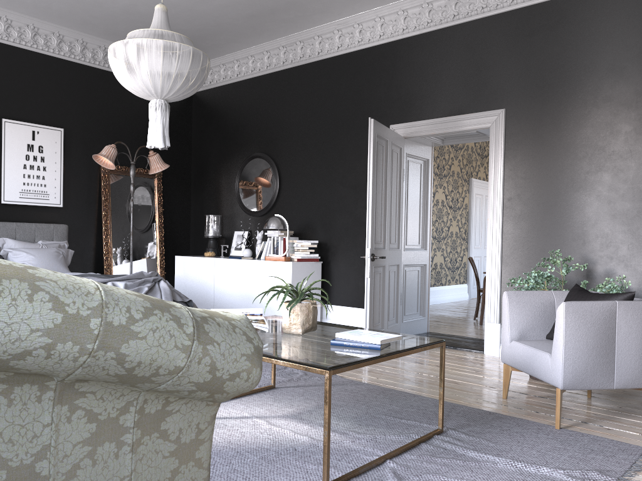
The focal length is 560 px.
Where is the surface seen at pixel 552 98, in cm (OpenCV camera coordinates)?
(224, -148, 536)

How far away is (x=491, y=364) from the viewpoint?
529cm

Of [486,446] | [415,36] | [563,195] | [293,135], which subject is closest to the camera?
[486,446]

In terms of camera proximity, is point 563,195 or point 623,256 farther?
point 563,195

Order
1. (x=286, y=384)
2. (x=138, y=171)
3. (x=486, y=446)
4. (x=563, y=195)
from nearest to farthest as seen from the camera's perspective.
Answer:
(x=486, y=446)
(x=286, y=384)
(x=563, y=195)
(x=138, y=171)

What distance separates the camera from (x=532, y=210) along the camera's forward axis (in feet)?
18.0

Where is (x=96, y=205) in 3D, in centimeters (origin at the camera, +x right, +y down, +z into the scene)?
(-319, -66, 788)

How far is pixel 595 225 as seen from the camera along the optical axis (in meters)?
5.11

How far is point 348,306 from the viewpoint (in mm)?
6977

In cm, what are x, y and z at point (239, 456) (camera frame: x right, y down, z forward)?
(-42, 107, 290)

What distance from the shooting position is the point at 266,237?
313 inches

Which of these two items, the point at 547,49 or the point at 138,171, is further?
the point at 138,171

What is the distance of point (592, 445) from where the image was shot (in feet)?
10.4

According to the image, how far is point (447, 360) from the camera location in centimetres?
544

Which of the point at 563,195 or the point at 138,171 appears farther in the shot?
the point at 138,171

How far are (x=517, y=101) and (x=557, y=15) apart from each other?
2.81ft

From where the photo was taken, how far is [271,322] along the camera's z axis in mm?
3877

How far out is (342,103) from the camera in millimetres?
7042

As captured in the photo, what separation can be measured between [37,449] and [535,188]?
5178 mm

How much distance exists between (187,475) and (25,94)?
7087 mm

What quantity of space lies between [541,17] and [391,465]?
4637 millimetres

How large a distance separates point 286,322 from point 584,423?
2042 mm

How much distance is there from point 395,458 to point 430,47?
480 cm
